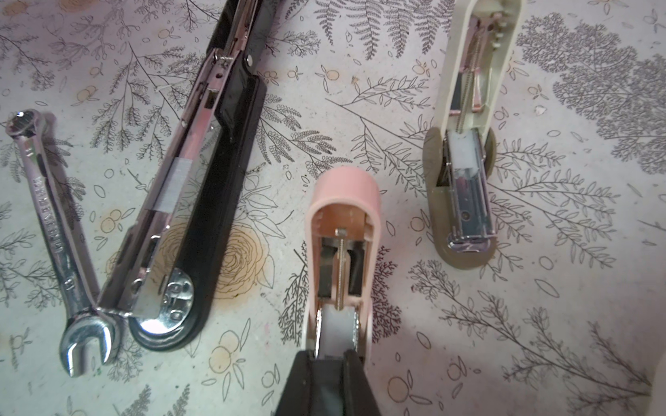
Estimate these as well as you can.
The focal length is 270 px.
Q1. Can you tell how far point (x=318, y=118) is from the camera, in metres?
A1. Approx. 0.171 m

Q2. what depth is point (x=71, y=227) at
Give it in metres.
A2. Approx. 0.153 m

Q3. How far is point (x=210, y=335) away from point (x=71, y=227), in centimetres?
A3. Approx. 10.5 cm

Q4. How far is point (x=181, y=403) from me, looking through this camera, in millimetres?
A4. Approx. 120 mm

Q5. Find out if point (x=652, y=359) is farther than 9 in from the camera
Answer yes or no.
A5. No

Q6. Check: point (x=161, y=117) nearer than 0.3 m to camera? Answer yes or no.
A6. Yes

